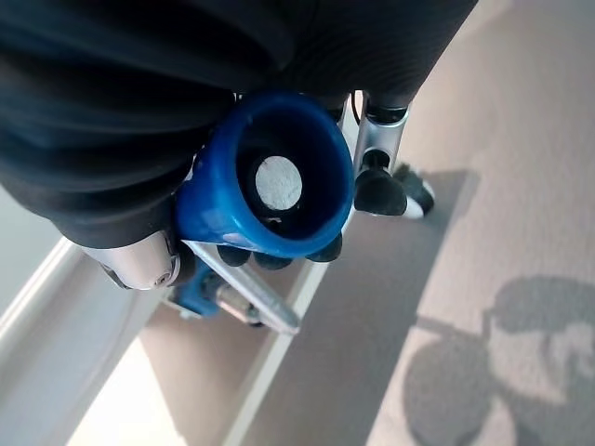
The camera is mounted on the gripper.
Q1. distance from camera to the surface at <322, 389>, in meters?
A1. 0.542 meters

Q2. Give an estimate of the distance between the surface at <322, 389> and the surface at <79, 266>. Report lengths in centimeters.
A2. 49.9 centimeters

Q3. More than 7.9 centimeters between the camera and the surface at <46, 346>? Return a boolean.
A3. true

